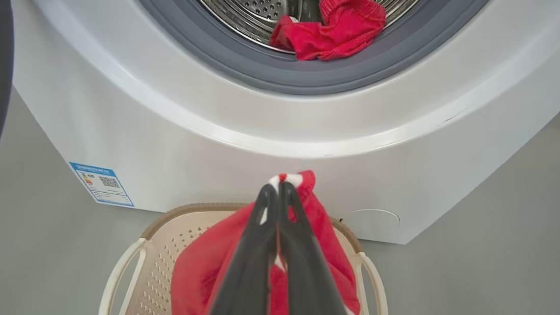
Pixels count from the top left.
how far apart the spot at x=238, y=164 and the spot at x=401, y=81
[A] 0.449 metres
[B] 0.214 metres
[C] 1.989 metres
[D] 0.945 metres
[B]
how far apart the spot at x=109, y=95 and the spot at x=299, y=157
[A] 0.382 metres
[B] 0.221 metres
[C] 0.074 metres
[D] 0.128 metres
[B]
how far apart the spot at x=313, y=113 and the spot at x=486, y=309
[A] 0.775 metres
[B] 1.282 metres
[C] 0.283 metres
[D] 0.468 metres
[D]
